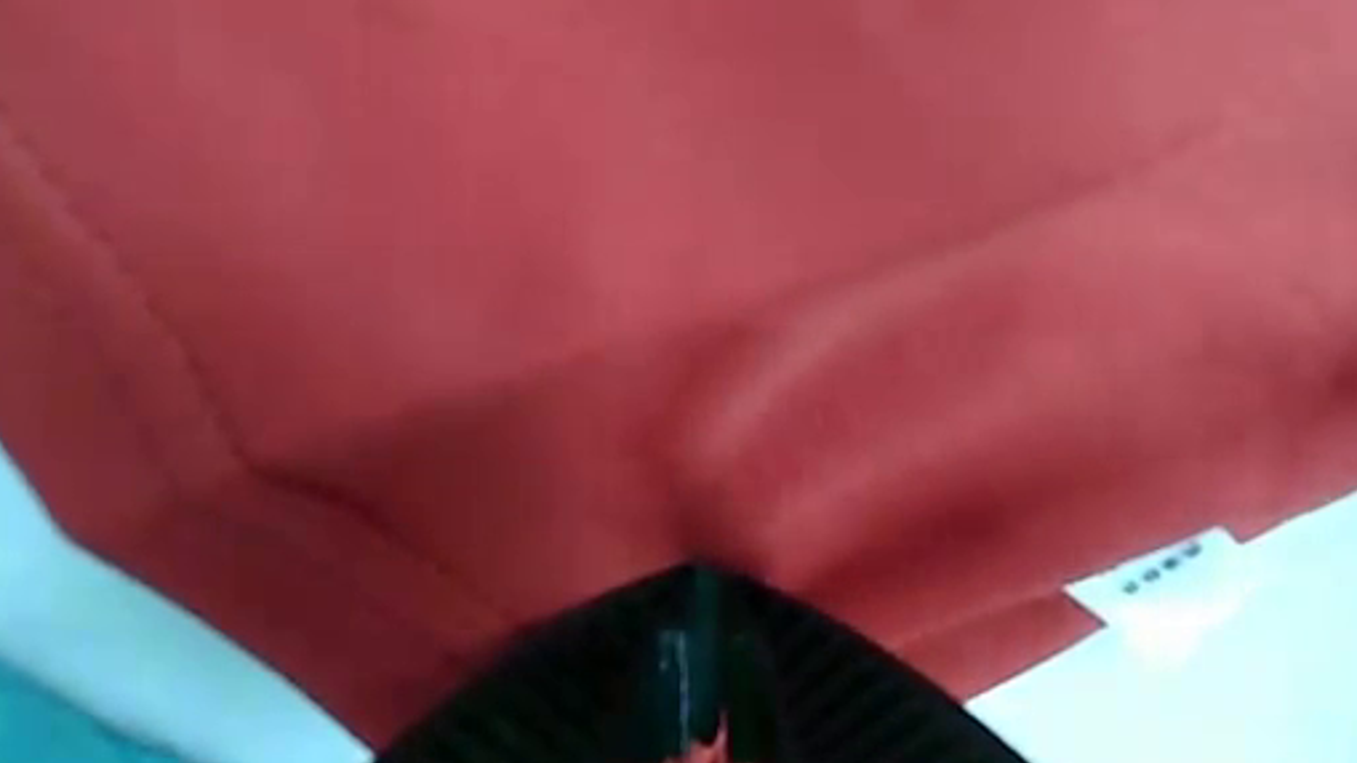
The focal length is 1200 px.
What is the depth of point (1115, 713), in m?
0.126
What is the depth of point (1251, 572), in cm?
11.6
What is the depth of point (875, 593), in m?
0.124
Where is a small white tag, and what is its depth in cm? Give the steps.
Position in the image: (1169, 596)
Edge pixels: (1112, 627), (1246, 575)
Span in pixels = sqrt((1246 - 1112)**2 + (627 - 575)**2) = 144 px
Actual span ~ 1.4 cm
Distance = focal length * actual span / span in pixels = 1200 * 1.4 / 144 = 11.7 cm
